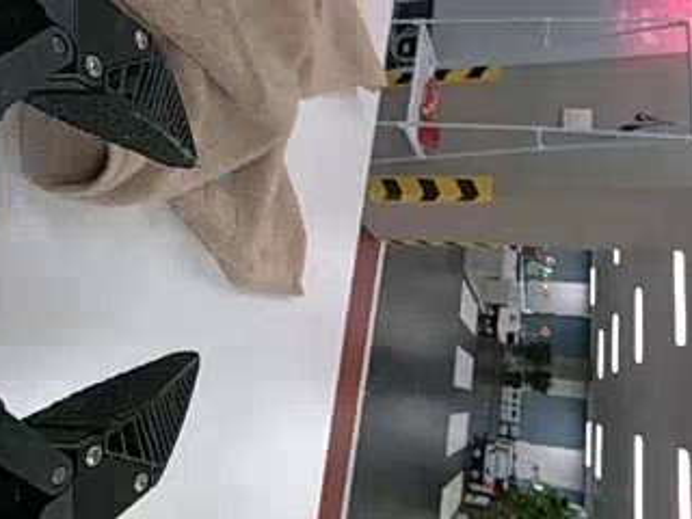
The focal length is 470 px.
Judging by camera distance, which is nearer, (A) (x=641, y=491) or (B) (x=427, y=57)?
(B) (x=427, y=57)

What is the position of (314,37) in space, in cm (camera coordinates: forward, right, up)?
(46.7, -3.1, 22.1)

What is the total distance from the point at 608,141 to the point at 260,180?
76.49 inches

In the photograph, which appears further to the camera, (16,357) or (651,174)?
(651,174)

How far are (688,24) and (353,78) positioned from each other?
2.035m

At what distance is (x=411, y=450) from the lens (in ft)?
14.321

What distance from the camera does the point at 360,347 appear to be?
2.982 meters

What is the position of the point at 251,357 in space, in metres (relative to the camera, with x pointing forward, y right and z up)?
(0.415, -0.081, -0.086)

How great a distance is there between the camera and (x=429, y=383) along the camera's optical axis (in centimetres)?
488.3

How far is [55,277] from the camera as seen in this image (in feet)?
0.809

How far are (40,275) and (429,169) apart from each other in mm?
2161

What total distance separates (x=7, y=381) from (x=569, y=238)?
8.772ft

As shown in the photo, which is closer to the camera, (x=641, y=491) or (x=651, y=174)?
(x=651, y=174)

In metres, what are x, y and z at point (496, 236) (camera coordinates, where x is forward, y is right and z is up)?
(2.658, 0.868, 0.131)

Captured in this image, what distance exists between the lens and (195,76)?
28.9cm

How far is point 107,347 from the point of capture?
0.277 meters

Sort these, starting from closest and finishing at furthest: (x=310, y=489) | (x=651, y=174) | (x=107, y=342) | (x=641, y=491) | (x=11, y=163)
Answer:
1. (x=11, y=163)
2. (x=107, y=342)
3. (x=310, y=489)
4. (x=651, y=174)
5. (x=641, y=491)

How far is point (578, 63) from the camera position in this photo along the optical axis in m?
2.163

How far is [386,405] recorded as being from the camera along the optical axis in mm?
3597

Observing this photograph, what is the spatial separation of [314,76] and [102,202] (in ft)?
0.916

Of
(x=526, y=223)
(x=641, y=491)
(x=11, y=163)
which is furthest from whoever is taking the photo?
(x=641, y=491)

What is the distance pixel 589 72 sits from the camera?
6.994 feet

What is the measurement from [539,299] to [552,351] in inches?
59.32
